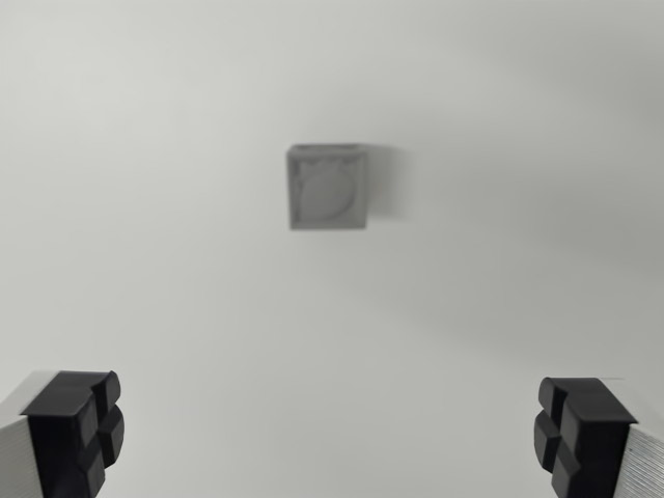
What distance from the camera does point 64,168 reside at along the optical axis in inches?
15.60

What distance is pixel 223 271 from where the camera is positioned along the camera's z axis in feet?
1.38

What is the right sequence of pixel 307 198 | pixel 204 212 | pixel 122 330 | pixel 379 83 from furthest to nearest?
pixel 122 330, pixel 204 212, pixel 379 83, pixel 307 198

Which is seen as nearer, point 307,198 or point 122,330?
point 307,198

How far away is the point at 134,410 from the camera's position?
1.484ft

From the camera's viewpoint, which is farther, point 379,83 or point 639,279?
point 639,279

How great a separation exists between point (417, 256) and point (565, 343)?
14.6 cm

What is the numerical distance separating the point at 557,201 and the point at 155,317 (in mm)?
332

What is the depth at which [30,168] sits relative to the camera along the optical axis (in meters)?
0.40

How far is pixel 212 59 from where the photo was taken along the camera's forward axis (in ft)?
1.23

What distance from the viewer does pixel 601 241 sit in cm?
41.4

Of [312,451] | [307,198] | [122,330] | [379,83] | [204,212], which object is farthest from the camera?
[312,451]

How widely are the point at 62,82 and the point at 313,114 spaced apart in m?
0.18

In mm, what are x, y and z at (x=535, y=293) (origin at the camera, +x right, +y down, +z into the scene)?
(158, 34, 426)

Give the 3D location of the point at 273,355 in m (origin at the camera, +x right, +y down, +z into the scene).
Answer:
(-0.056, 0.087, 0.439)

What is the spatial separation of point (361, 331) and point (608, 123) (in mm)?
245

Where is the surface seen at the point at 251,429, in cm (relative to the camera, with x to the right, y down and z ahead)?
(-7.7, 15.5, 45.8)

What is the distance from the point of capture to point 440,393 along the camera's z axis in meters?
0.45

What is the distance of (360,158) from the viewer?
1.146 ft

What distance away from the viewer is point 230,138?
391 mm

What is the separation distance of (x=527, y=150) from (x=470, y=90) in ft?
0.21

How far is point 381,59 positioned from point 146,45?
166 millimetres

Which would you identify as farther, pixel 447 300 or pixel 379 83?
pixel 447 300
